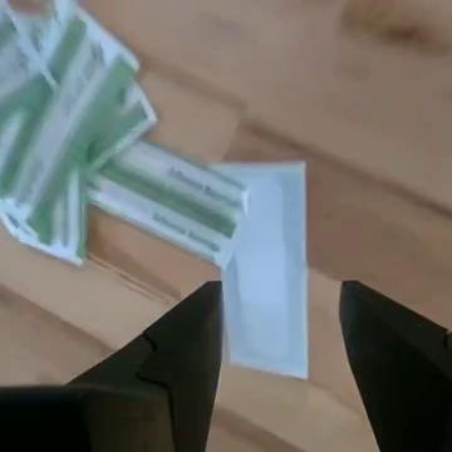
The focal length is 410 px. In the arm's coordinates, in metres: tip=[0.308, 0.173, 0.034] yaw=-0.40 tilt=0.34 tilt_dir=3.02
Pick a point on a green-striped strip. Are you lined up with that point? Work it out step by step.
Green-striped strip: at (168, 199)
Going straight down, the gripper lands at: (316, 229)
Offset right in the picture ≈ -0.057 m
Offset up in the picture ≈ 0.005 m
Picture right, in the arm's axes = (cos(yaw), sin(yaw)) = (cos(-0.40), sin(-0.40)) = (0.921, -0.389)
Picture up, in the arm's axes = (-sin(yaw), cos(yaw)) = (0.389, 0.921)
Move = offset right * picture right + offset up * picture up = -0.057 * (0.921, -0.389) + 0.005 * (0.389, 0.921) = (-0.051, 0.027) m
New position = tip + move = (0.308, 0.173) + (-0.051, 0.027) = (0.257, 0.200) m
Length of the move = sqrt((-0.051)^2 + 0.027^2) = 0.058 m
Lined up (within 0.02 m)? 0.058 >= 0.02, so no
